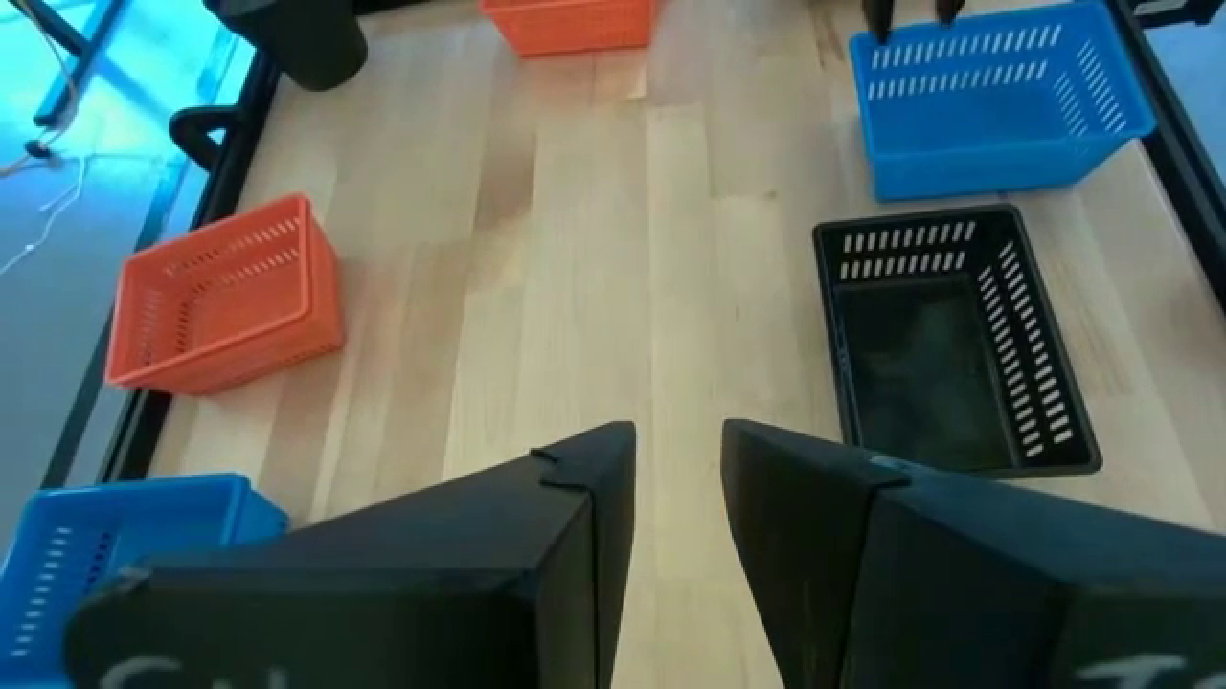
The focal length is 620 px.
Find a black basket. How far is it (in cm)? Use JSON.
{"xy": [960, 399], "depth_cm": 36.7}
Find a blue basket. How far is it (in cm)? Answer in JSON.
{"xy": [1002, 102], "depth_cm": 45.5}
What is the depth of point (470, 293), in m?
0.475
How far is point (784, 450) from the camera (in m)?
0.081
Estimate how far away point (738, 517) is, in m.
0.088
